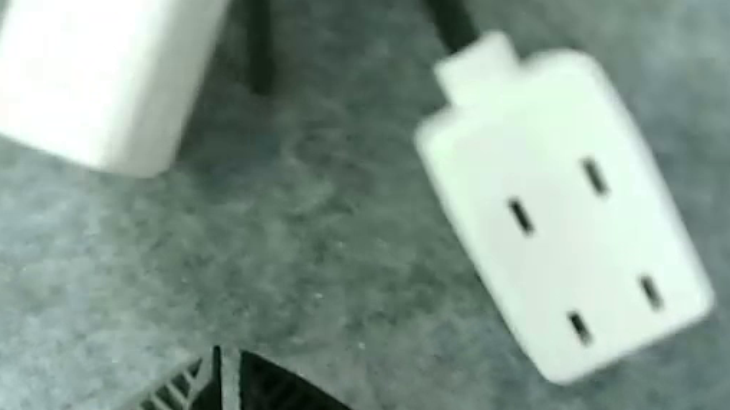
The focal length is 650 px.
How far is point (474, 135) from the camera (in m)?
0.099
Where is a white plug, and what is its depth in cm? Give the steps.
Position in the image: (549, 184)
Opposite edges: (476, 45), (636, 349)
Size in pixels = √((636 − 476)² + (349 − 45)²) = 344 px
Actual size ≈ 5.5 cm
Depth = focal length × actual size ÷ size in pixels = 650 × 5.5 ÷ 344 = 10.4 cm
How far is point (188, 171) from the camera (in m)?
0.119
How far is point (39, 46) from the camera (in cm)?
8.6
